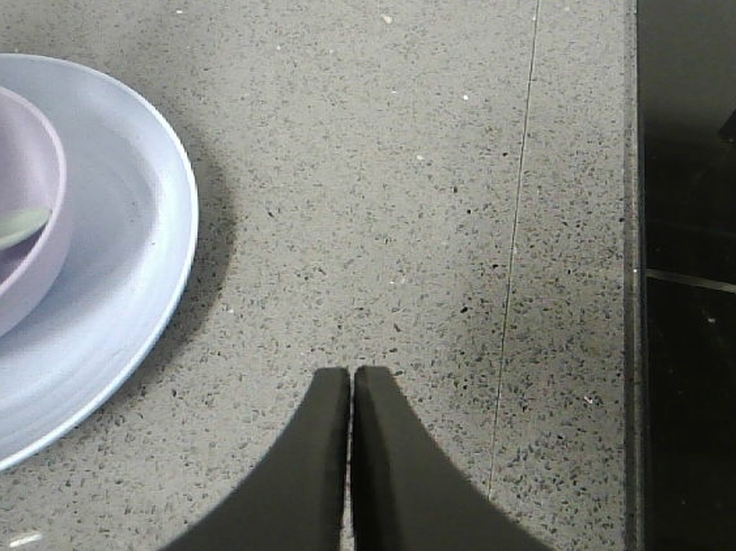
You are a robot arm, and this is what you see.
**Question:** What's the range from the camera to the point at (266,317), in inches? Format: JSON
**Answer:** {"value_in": 11.7}

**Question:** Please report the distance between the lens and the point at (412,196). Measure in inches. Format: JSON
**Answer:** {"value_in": 13.2}

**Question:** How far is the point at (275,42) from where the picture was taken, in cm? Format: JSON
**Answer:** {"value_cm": 39.0}

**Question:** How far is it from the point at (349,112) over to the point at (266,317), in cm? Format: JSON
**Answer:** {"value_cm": 13.5}

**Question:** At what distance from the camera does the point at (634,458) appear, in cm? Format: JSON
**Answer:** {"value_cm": 27.3}

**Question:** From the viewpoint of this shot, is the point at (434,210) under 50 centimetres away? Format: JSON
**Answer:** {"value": true}

